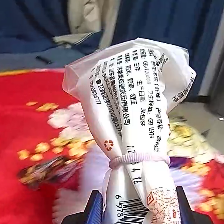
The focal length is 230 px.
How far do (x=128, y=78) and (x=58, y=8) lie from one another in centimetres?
161.0

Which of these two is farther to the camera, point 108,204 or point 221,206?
point 221,206

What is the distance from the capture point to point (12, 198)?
23.7cm

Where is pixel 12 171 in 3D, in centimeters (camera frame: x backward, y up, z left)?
(-27.7, -7.5, 13.4)

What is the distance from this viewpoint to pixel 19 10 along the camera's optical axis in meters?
1.44

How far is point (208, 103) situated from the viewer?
2513mm

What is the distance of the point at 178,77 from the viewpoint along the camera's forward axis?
130 mm

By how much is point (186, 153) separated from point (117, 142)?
32.1 cm

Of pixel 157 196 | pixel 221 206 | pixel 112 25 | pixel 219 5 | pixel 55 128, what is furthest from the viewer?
pixel 219 5

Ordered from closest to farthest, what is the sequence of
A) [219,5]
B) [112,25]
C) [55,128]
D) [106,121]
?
[106,121]
[55,128]
[112,25]
[219,5]

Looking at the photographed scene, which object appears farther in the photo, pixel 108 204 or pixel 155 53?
pixel 155 53

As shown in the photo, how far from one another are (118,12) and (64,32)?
49.1 centimetres

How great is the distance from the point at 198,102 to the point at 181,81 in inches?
103.46

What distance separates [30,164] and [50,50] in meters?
1.24

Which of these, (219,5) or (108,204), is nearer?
(108,204)

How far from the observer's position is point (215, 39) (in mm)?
2130

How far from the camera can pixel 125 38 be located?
1.84 m

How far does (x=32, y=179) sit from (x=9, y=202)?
0.143 ft

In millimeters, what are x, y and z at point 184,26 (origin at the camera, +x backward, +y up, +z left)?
(-1995, 831, -663)

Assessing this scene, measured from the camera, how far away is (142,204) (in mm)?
100

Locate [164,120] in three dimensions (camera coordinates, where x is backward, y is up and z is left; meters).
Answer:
(-0.119, -0.004, -0.028)

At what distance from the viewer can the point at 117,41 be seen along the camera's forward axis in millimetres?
1864

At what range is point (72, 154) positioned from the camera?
1.125ft
